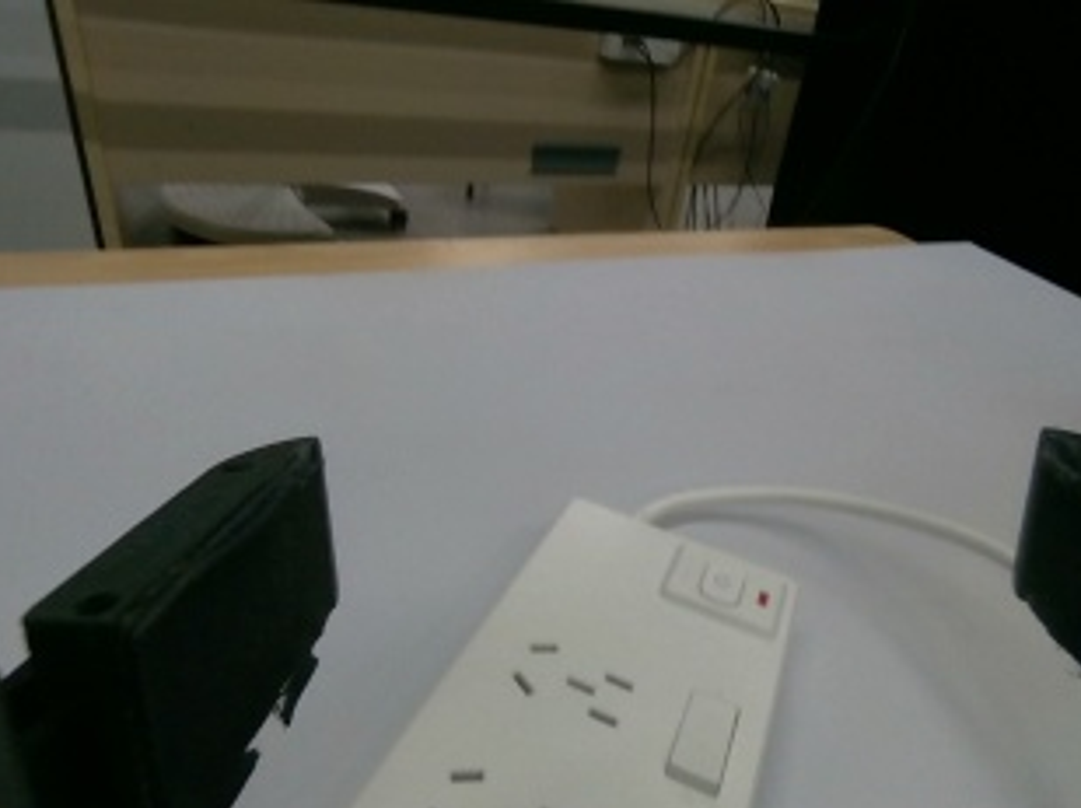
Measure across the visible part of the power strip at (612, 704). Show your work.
Actual span ~ 8.5 cm
Endpoints: (453, 668), (763, 738)
Span in the image = sqrt((763 - 453)**2 + (738 - 668)**2) = 318 px
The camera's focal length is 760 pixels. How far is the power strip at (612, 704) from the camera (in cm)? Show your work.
Depth = focal length * actual span / span in the image = 760 * 8.5 / 318 = 20.3 cm
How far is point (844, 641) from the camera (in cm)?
26.8
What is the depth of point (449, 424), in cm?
33.8
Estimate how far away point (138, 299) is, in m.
0.38
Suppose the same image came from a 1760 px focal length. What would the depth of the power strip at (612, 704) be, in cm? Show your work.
Depth = focal length * actual span / span in the image = 1760 * 8.5 / 318 = 47.0 cm
